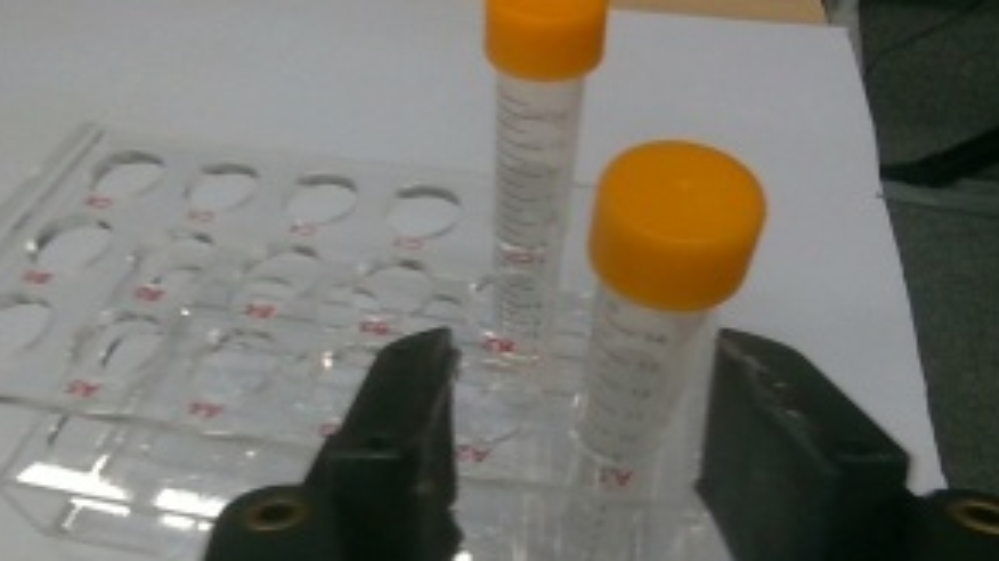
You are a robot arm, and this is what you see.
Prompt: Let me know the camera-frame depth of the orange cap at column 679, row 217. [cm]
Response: That's 9.1 centimeters.

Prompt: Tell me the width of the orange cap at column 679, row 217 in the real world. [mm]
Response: Probably around 20 millimeters.

